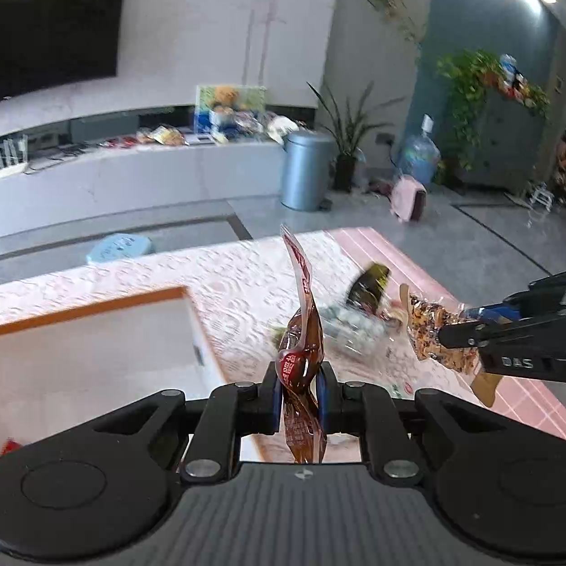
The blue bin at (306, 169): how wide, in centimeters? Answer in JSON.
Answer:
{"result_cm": 24.1}
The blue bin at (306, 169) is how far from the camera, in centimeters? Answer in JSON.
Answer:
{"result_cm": 161.5}
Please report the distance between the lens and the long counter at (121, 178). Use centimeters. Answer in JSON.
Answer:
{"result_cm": 139.8}
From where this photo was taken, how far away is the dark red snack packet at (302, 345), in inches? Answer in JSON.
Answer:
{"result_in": 5.3}
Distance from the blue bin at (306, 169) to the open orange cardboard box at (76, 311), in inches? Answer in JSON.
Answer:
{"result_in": 59.6}
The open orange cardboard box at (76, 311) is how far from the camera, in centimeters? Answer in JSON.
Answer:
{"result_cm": 25.8}
